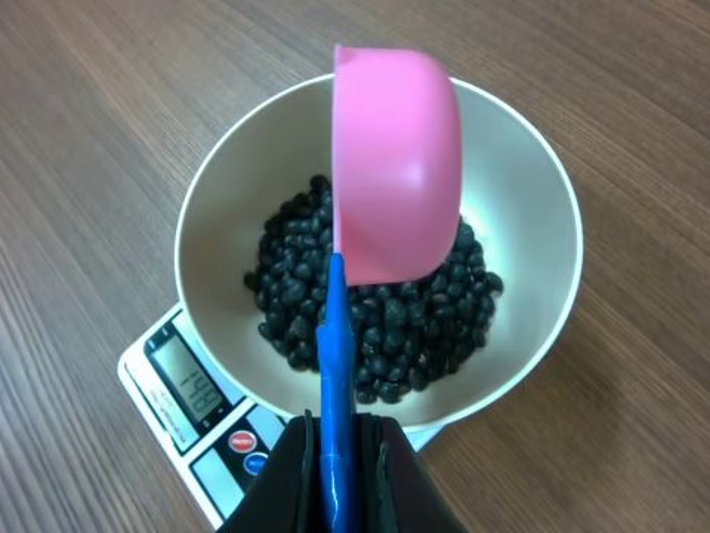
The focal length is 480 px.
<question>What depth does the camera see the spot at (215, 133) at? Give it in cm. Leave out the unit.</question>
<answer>35.7</answer>
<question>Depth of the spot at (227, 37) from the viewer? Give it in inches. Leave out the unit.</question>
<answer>15.5</answer>
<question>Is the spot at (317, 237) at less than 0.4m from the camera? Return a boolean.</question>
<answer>True</answer>
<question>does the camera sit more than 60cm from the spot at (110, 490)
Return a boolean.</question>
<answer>False</answer>
